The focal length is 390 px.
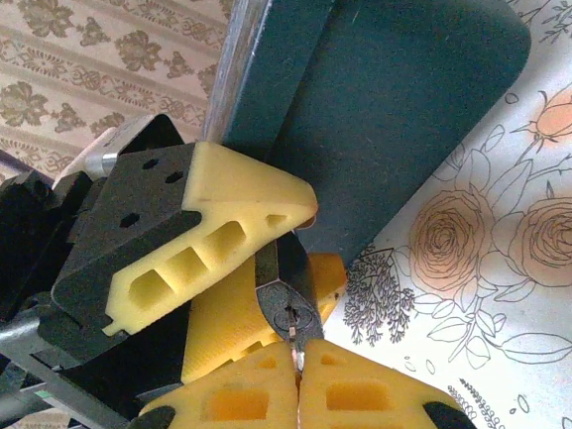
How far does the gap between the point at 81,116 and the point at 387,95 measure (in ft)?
2.060

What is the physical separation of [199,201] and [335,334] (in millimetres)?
126

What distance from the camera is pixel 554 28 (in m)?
0.124

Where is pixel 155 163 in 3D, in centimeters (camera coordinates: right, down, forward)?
(-4.2, -1.6, 12.4)

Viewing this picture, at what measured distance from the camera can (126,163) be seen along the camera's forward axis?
5.10 inches

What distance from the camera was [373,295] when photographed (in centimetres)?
17.6

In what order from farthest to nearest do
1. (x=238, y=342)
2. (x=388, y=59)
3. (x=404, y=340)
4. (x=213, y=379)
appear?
(x=404, y=340) > (x=238, y=342) > (x=388, y=59) > (x=213, y=379)

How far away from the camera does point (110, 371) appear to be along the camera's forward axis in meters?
0.120

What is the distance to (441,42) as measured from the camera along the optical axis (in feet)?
0.331

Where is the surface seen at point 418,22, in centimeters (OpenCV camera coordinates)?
(3.4, -4.9, 9.7)

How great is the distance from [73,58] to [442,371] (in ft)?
2.234

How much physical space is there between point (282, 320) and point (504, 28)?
9.9 cm

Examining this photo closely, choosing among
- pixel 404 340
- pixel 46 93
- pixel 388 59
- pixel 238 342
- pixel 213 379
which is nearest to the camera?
pixel 213 379

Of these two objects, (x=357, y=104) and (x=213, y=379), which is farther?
(x=357, y=104)

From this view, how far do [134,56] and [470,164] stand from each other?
25.08 inches

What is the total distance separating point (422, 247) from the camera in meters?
0.155

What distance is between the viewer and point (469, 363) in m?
0.123

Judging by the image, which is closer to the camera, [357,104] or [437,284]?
[357,104]

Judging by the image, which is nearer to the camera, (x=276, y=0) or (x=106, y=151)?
(x=276, y=0)

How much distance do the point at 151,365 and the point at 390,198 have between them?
0.339 feet

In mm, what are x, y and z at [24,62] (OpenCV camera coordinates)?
(-395, -229, 583)

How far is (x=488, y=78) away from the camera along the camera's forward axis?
0.110 m

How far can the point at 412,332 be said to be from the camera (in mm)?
149
